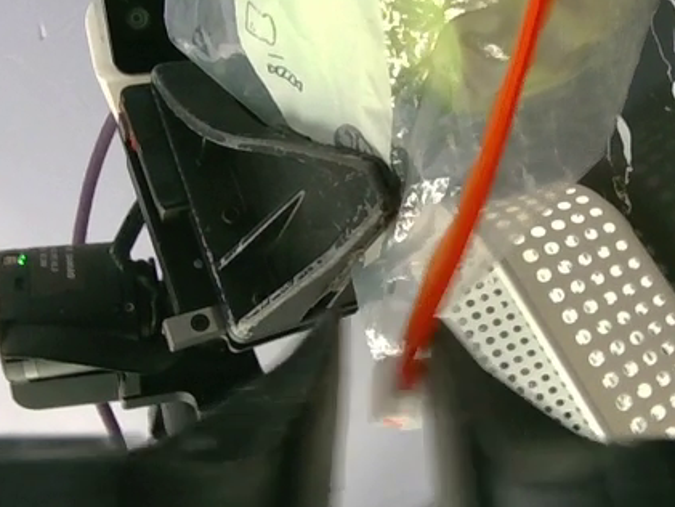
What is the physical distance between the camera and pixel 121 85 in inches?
9.62

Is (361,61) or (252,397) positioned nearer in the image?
(252,397)

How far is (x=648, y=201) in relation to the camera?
1.007 feet

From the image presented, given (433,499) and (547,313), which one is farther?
(433,499)

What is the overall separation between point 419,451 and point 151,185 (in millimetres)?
806

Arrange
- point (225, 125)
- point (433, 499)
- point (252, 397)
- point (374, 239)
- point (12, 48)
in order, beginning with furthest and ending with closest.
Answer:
point (433, 499) > point (12, 48) > point (225, 125) > point (374, 239) > point (252, 397)

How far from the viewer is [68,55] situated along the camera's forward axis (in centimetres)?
58.5

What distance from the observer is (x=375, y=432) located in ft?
2.929

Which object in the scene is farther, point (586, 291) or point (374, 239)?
point (586, 291)

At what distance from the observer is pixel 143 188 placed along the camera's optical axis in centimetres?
22.4

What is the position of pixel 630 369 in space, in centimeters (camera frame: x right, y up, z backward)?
(14.1, -5.6, -29.1)

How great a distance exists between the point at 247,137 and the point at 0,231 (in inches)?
21.38

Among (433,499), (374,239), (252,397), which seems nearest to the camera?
(252,397)

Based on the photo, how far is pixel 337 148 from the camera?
15.3 cm

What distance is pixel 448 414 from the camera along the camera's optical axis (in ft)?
0.326

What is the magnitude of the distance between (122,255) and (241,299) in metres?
0.105

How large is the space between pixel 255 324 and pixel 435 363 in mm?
85

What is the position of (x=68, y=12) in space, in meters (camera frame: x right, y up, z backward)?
(-0.238, 0.215, -0.569)

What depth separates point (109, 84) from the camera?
0.243 meters

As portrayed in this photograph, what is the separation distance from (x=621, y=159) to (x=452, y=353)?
9.74 inches

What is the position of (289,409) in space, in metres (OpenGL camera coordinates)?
(-0.006, -0.021, -0.088)

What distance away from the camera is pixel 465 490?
0.262 ft

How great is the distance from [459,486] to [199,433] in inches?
1.41
